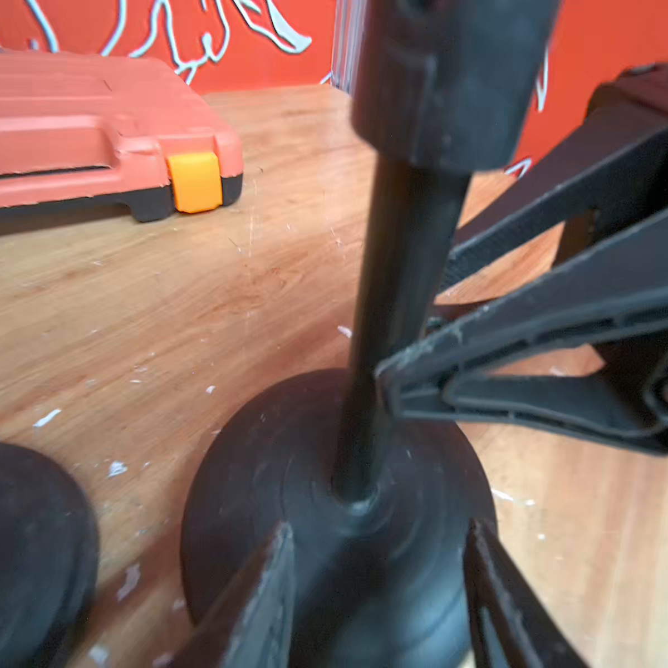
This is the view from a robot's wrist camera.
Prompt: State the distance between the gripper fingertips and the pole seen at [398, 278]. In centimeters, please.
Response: About 6.4 centimeters.

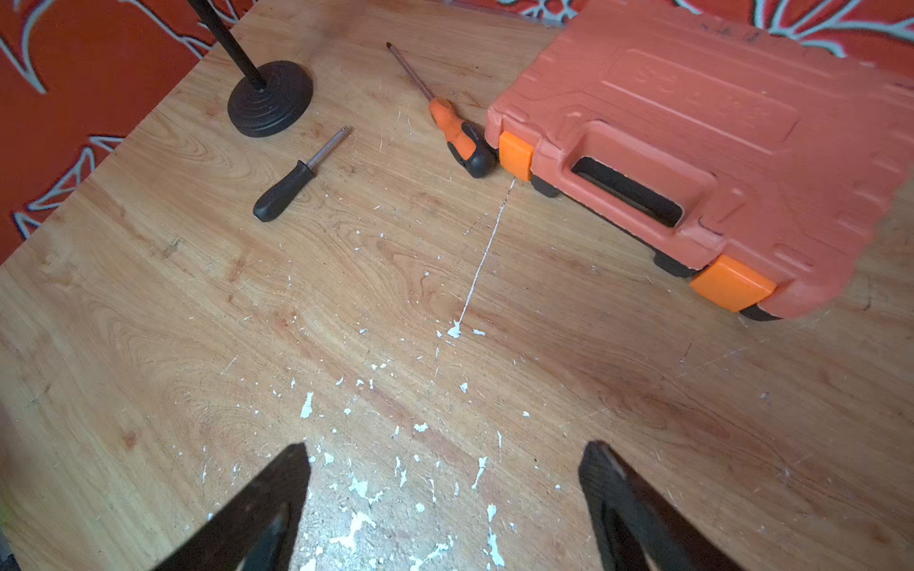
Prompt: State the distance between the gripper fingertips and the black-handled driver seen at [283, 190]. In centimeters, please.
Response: About 34.8 centimeters.

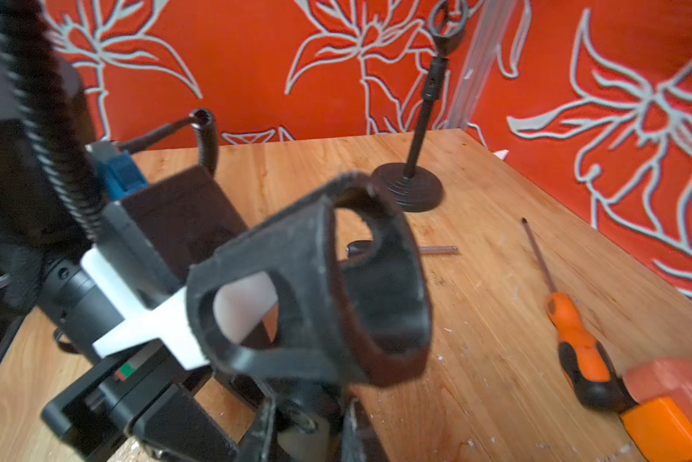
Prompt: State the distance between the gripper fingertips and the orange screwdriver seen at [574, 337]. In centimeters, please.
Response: About 29.0 centimeters.

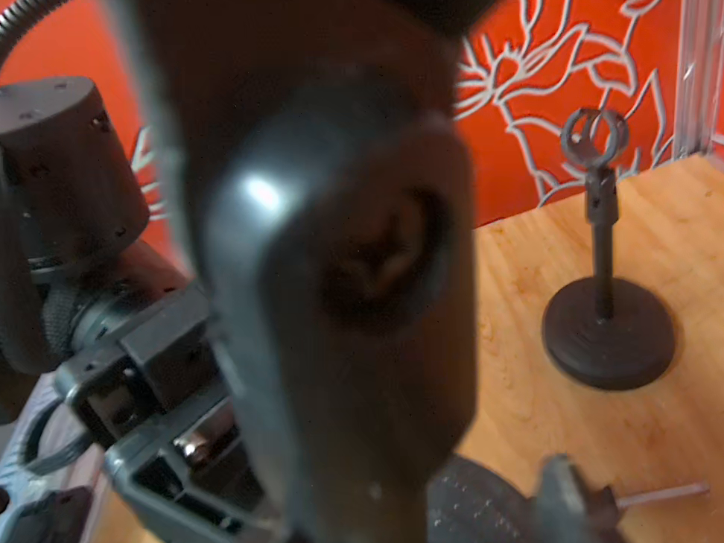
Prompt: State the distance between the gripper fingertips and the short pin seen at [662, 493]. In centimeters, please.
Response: About 33.5 centimeters.

